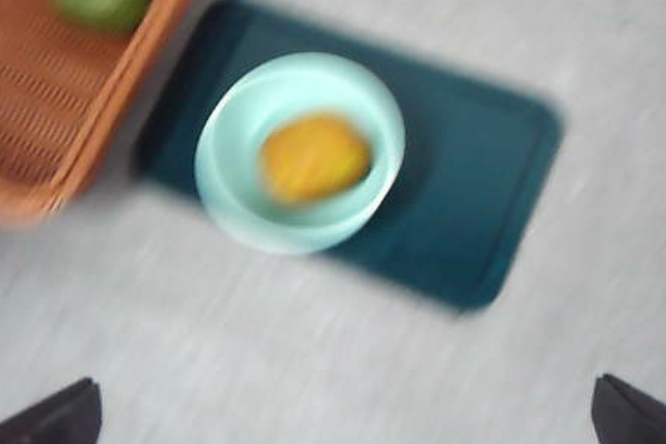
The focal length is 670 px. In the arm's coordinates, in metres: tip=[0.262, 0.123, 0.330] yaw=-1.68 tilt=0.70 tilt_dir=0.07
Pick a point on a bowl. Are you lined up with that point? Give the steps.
Bowl: at (290, 86)
Spot straight below the gripper: (415, 438)
Offset right in the image ≈ -0.072 m
Offset up in the image ≈ 0.214 m
Image right, in the arm's axes = (cos(yaw), sin(yaw)) = (cos(-1.68), sin(-1.68)) = (-0.109, -0.994)
Image up, in the arm's axes = (-sin(yaw), cos(yaw)) = (0.994, -0.109)
Move = offset right * image right + offset up * image up = -0.072 * (-0.109, -0.994) + 0.214 * (0.994, -0.109) = (0.221, 0.048) m
Target = tip + move = (0.262, 0.123) + (0.221, 0.048) = (0.483, 0.171) m
Length of the move = sqrt(0.221^2 + 0.048^2) = 0.226 m
Lined up (within 0.02 m)? 0.226 >= 0.02, so no
